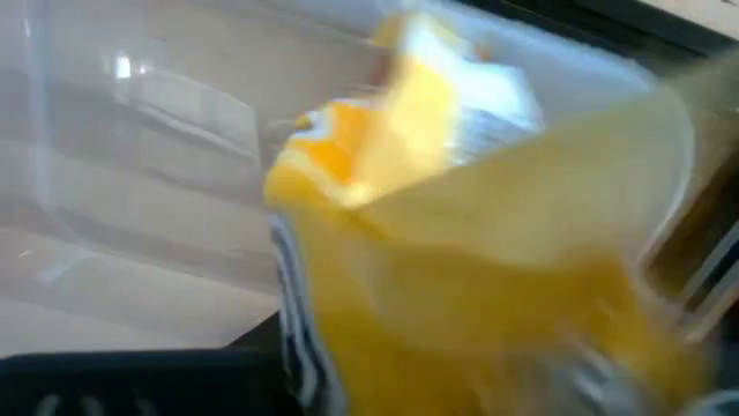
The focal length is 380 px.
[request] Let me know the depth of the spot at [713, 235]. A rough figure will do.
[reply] Approximately 16 centimeters.
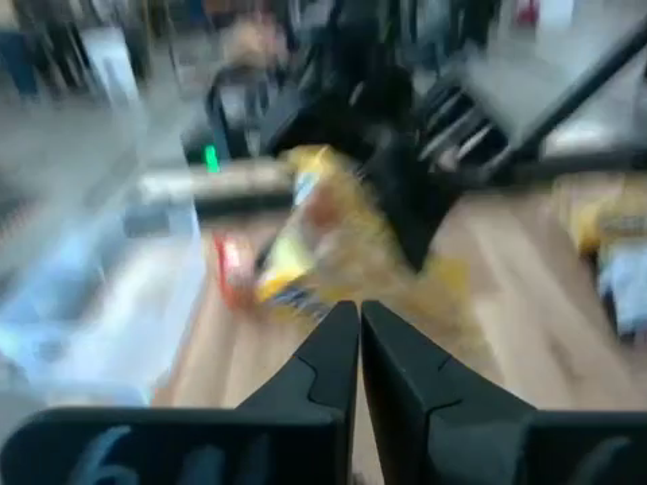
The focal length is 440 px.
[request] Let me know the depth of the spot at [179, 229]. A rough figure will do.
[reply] Approximately 50 centimeters.
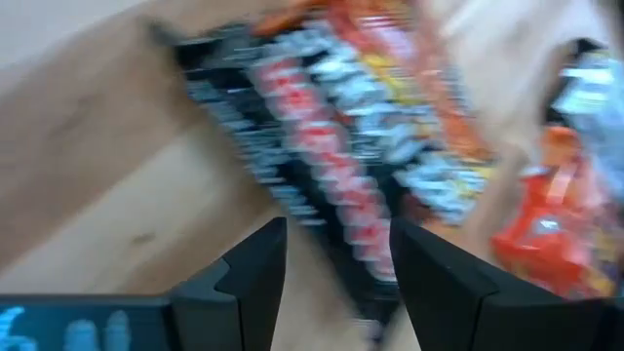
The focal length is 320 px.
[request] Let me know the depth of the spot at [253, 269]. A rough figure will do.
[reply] Approximately 7 centimeters.
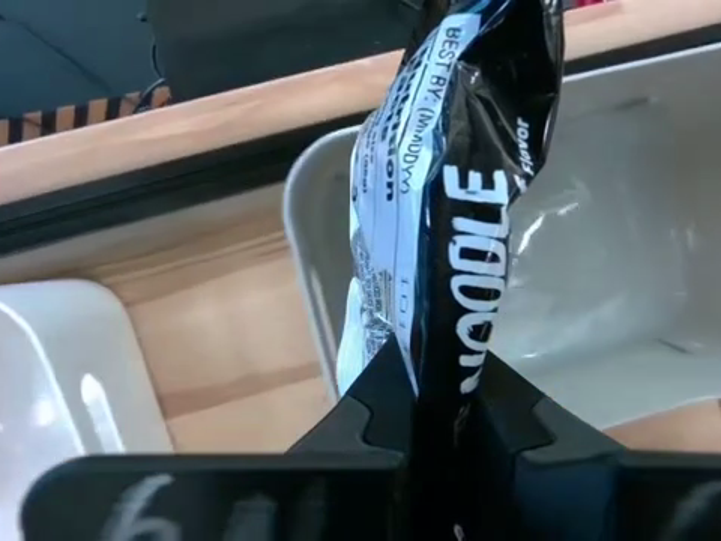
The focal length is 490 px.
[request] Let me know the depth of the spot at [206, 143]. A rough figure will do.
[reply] Approximately 22 centimeters.
